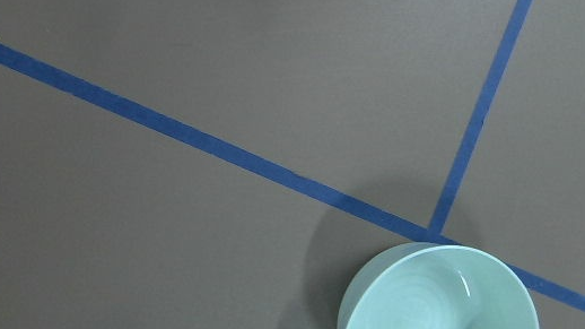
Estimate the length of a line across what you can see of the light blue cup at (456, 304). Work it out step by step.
Physical span ≈ 11.0 cm
Opposite edges: (341, 304), (532, 304)
Span in the image = 532 − 341 = 191 px
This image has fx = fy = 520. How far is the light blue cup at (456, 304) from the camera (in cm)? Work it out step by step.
Depth = focal length × physical span ÷ span in the image = 520 × 11.0 ÷ 191 = 29.9 cm
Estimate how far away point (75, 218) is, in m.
0.290
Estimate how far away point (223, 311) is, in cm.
30.8
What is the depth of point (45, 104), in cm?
28.7
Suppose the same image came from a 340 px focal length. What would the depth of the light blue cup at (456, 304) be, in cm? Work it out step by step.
Depth = focal length × physical span ÷ span in the image = 340 × 11.0 ÷ 191 = 19.6 cm
